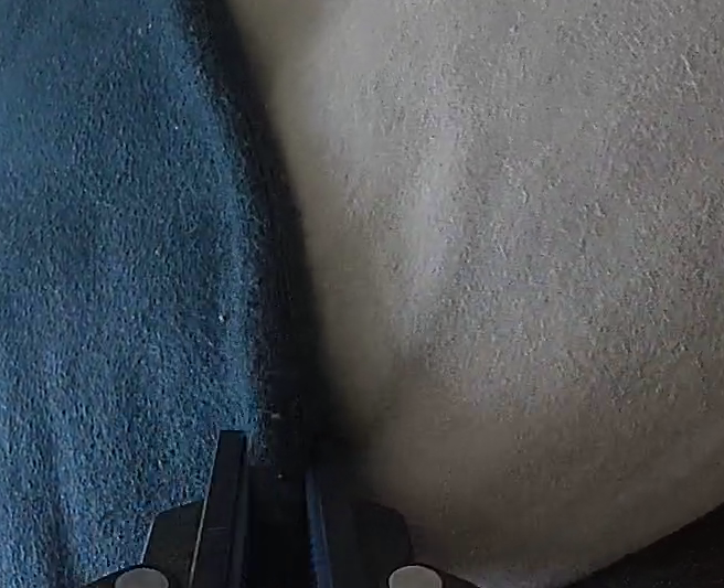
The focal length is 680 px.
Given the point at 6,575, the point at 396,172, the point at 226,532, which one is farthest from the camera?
the point at 6,575

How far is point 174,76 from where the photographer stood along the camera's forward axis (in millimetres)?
186

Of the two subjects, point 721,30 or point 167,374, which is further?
point 167,374

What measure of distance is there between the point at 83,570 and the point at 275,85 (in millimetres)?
149

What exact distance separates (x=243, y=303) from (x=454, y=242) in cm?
4.7

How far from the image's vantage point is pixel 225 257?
0.158 metres

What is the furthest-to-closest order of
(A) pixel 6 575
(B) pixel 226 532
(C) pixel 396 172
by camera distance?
1. (A) pixel 6 575
2. (C) pixel 396 172
3. (B) pixel 226 532

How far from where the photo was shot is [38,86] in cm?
25.8

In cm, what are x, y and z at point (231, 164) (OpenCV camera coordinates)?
(-3.1, -3.1, 16.0)

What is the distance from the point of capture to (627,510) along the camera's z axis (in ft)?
0.342

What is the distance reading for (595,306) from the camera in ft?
0.360

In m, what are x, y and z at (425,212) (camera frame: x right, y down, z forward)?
(0.013, -0.016, 0.134)

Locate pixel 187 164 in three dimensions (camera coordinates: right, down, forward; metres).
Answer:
(-0.047, -0.035, 0.178)

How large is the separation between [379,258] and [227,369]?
0.042m

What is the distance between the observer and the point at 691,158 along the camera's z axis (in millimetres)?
100

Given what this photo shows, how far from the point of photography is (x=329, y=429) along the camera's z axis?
0.138 metres

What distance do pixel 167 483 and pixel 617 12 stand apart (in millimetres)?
147

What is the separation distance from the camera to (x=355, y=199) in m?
0.146

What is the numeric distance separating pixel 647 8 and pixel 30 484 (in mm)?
222

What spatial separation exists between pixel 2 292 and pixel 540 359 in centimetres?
21.3

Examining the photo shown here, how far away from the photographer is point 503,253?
122 mm

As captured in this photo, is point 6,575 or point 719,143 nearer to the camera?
point 719,143

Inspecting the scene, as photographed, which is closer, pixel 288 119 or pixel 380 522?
pixel 380 522
